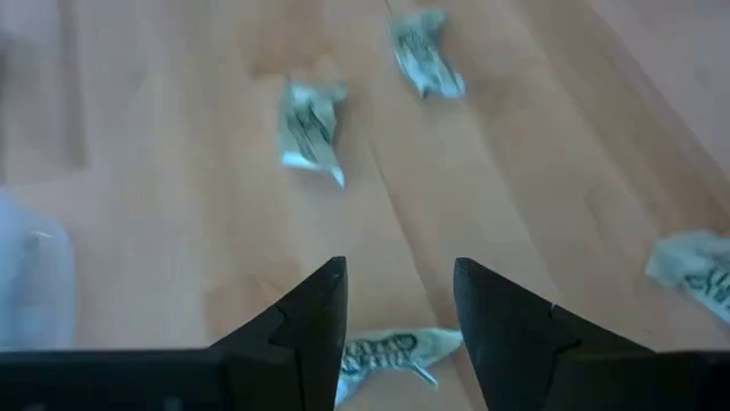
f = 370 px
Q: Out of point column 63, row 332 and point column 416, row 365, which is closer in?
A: point column 416, row 365
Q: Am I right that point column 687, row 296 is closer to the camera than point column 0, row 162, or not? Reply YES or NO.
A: YES.
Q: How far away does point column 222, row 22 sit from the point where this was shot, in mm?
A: 194
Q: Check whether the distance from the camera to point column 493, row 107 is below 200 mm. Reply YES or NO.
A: YES.
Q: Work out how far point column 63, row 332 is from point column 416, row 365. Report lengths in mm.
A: 145
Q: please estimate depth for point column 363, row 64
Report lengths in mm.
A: 175
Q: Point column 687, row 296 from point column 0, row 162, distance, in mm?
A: 306
